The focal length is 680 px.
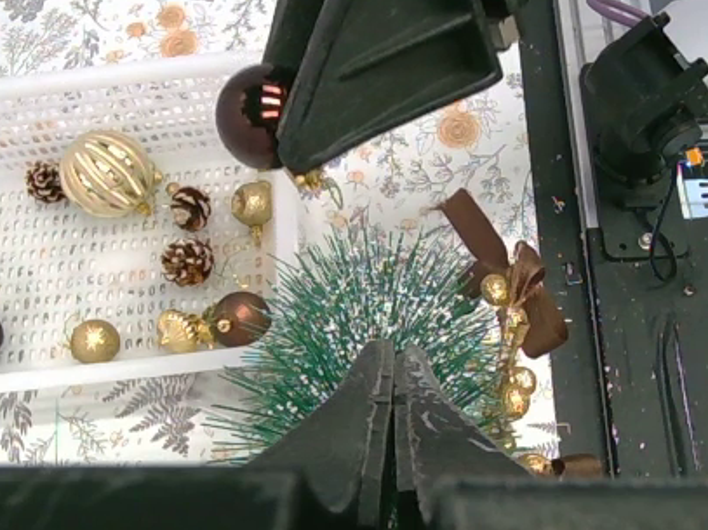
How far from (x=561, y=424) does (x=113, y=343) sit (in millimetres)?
370

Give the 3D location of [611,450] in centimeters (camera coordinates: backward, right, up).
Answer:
(-51.3, 20.1, -14.5)

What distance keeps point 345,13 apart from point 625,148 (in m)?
0.40

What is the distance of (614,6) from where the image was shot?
0.57 meters

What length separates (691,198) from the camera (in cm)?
57.3

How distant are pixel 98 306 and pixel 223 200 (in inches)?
5.70

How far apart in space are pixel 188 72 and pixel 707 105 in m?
0.41

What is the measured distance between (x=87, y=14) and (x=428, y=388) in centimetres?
74.8

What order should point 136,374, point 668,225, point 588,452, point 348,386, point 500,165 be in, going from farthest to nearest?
point 500,165
point 668,225
point 588,452
point 136,374
point 348,386

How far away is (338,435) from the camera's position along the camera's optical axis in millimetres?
94

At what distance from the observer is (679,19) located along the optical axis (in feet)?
1.50

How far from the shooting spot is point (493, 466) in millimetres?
81

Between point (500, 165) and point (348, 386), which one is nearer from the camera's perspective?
point (348, 386)

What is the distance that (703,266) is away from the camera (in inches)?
21.65

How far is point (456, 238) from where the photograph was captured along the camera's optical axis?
1.948 ft

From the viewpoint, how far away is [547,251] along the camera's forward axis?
0.58m

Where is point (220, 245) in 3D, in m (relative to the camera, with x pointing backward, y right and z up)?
(-0.621, -0.120, 0.017)

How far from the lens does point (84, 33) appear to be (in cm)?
73.5

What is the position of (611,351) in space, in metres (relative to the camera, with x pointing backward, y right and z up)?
(-0.539, 0.210, -0.071)

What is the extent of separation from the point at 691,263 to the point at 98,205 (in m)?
0.51

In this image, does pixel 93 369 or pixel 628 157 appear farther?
pixel 628 157

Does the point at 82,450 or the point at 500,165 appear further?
the point at 500,165

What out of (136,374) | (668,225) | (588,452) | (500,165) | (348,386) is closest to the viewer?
(348,386)
